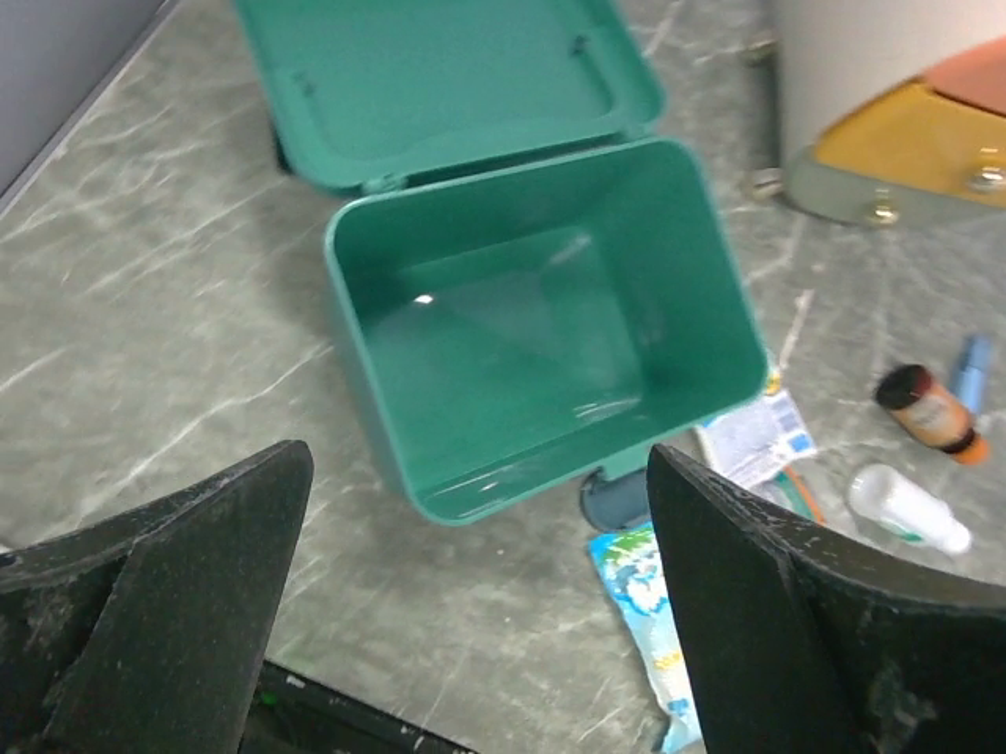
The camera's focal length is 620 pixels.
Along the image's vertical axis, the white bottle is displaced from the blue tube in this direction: down.
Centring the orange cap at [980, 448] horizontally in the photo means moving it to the left.
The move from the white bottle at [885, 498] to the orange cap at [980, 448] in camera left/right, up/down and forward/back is 4.3 inches to the right, 1.3 inches up and 1.7 inches forward.
